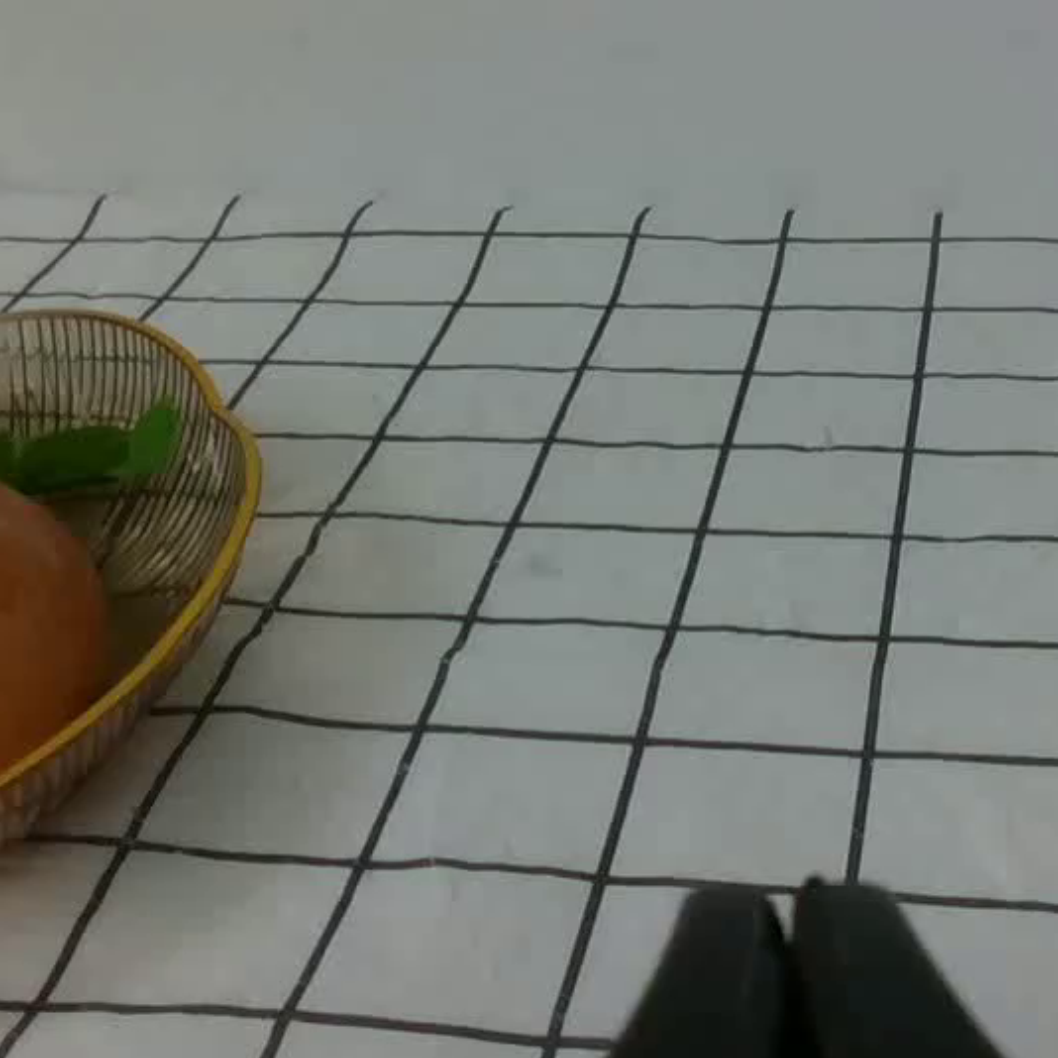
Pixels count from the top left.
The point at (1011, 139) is 3 cm above the table.
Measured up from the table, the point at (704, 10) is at 7 cm.
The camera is 26 cm above the table.
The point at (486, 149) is 2 cm above the table.
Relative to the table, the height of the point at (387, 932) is 0 cm.
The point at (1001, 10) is 7 cm above the table.
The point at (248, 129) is 3 cm above the table.
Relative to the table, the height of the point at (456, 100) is 4 cm.
